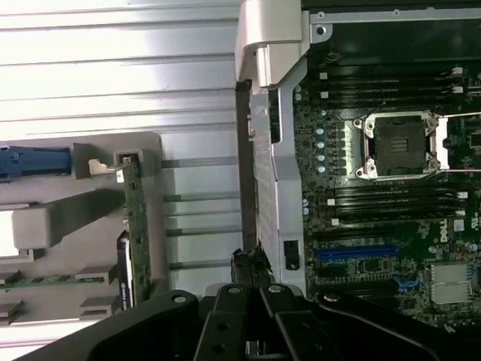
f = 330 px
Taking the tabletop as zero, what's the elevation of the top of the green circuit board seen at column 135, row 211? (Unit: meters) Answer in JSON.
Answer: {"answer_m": 0.083}
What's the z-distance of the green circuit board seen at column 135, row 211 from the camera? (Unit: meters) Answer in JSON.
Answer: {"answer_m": 0.312}
